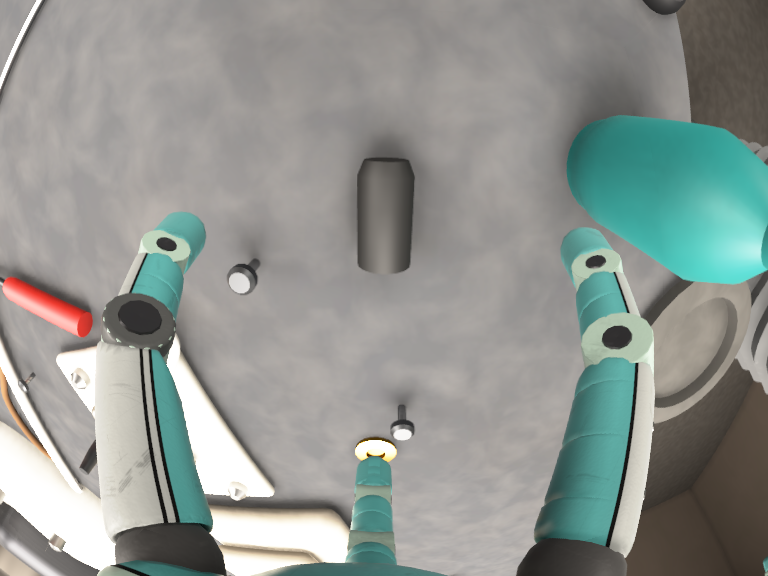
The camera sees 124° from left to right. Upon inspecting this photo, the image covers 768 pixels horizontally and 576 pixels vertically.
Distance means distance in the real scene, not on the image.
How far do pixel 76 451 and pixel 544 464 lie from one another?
0.767 metres

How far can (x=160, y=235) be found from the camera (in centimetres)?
9.2

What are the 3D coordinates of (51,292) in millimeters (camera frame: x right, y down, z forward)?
(-375, 5, 277)

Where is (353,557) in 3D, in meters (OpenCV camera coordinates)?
(-0.011, 0.094, 0.099)

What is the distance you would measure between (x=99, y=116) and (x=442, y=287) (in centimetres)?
31.9

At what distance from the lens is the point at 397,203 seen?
0.677 feet

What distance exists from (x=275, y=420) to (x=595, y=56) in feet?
1.413

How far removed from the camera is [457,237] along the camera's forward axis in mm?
251

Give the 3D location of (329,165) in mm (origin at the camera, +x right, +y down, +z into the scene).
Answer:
(-37, -83, 229)

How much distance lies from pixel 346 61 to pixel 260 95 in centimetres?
6.2

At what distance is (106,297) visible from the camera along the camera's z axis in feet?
0.911

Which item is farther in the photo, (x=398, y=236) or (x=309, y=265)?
(x=309, y=265)

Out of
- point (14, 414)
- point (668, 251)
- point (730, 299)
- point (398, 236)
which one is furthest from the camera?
point (14, 414)

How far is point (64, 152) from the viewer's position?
0.212 m

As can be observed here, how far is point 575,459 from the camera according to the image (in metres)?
0.051

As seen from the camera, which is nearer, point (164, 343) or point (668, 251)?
point (164, 343)

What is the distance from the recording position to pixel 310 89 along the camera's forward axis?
205 mm

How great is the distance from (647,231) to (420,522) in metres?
0.484

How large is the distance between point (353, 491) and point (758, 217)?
0.467 metres

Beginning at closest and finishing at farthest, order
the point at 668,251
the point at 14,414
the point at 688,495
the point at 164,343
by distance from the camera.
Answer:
1. the point at 164,343
2. the point at 668,251
3. the point at 14,414
4. the point at 688,495

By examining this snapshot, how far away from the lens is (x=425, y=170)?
0.230 meters

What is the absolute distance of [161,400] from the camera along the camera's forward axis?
2.15 inches

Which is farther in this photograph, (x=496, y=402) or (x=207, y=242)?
(x=496, y=402)
